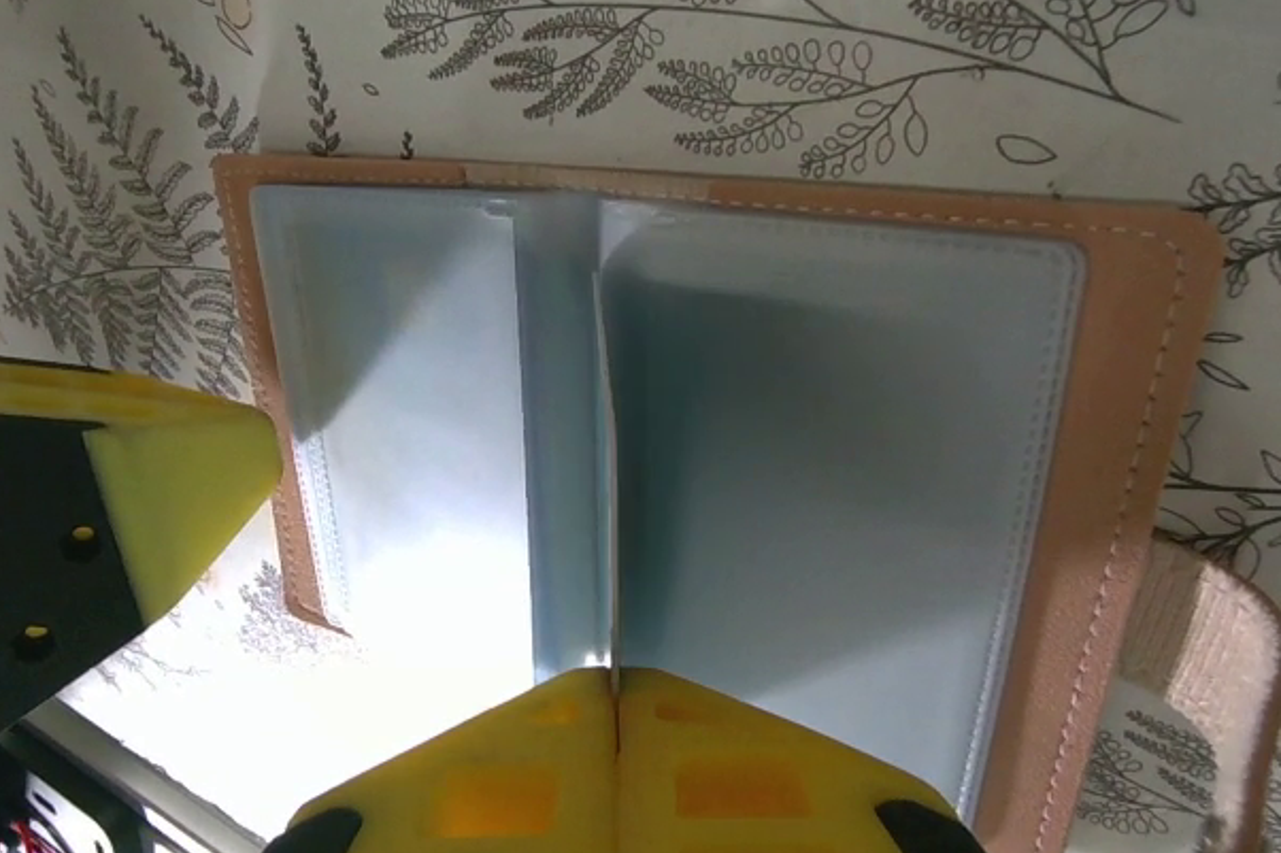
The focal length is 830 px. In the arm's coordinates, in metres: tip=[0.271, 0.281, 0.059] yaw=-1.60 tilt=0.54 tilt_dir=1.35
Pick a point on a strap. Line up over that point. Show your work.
Strap: pixel (1203, 639)
Spot straight below the gripper: (753, 545)
Gap right in the picture ≈ 0.058 m
Gap up in the picture ≈ 0.001 m
Picture right, in the arm's axes = (cos(yaw), sin(yaw)) = (cos(-1.60), sin(-1.60)) = (-0.029, -1.000)
Picture up, in the arm's axes = (-sin(yaw), cos(yaw)) = (1.000, -0.029)
Move = gap right * picture right + gap up * picture up = 0.058 * (-0.029, -1.000) + 0.001 * (1.000, -0.029) = (-0.001, -0.058) m
Goal = tip + move = (0.271, 0.281) + (-0.001, -0.058) = (0.270, 0.223) m
Distance to move = sqrt((-0.001)^2 + (-0.058)^2) = 0.058 m
Lined up before moving (within 0.02 m)? 0.058 >= 0.02, so no
